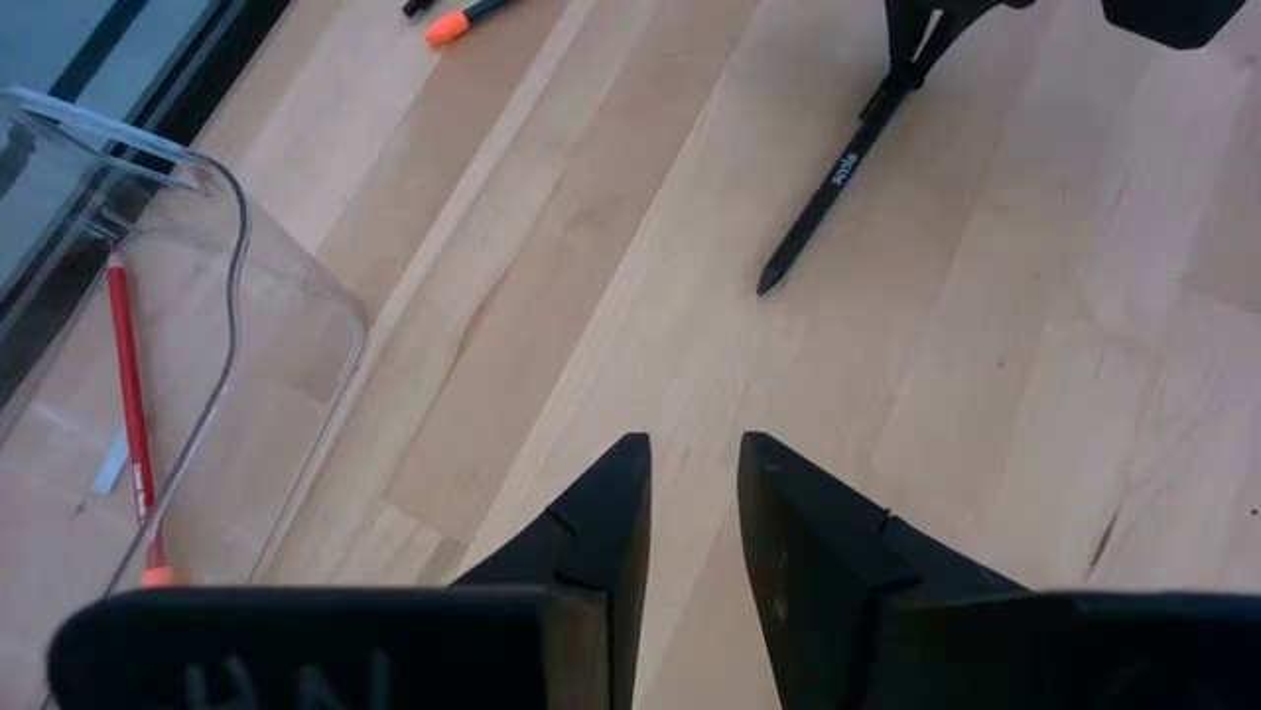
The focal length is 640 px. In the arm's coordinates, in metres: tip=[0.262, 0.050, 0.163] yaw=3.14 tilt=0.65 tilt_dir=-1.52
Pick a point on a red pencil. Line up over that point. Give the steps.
Red pencil: at (132, 401)
Going straight down, the gripper lands at: (677, 526)
Error right in the picture ~ -0.255 m
Error up in the picture ~ 0.057 m
Picture right, in the arm's axes = (cos(yaw), sin(yaw)) = (cos(3.14), sin(3.14)) = (-1.000, 0.002)
Picture up, in the arm's axes = (-sin(yaw), cos(yaw)) = (-0.002, -1.000)
Move = error right * picture right + error up * picture up = -0.255 * (-1.000, 0.002) + 0.057 * (-0.002, -1.000) = (0.255, -0.058) m
Target = tip + move = (0.262, 0.050) + (0.255, -0.058) = (0.517, -0.008) m
Length of the move = sqrt(0.255**2 + (-0.058)**2) = 0.262 m
Already lined up (within 0.02 m)? 0.262 >= 0.02, so no
